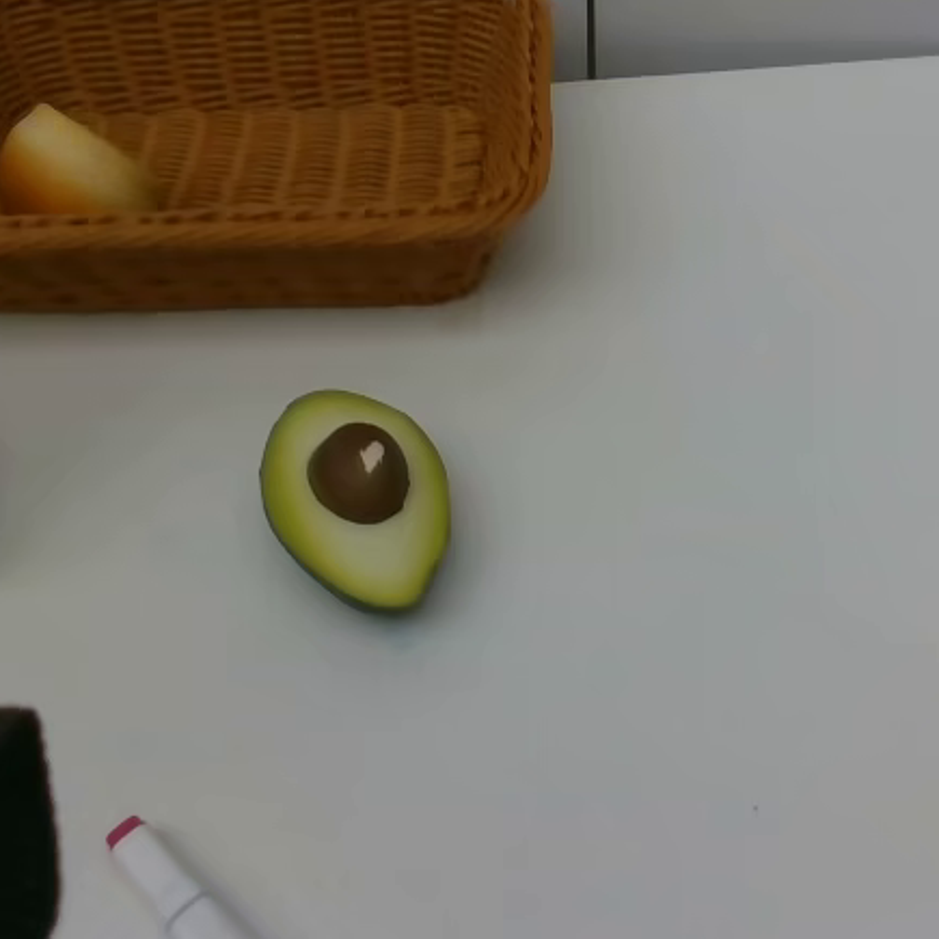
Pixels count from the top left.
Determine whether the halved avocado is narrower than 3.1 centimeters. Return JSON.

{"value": false}

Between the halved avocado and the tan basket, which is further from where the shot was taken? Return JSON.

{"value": "tan basket"}

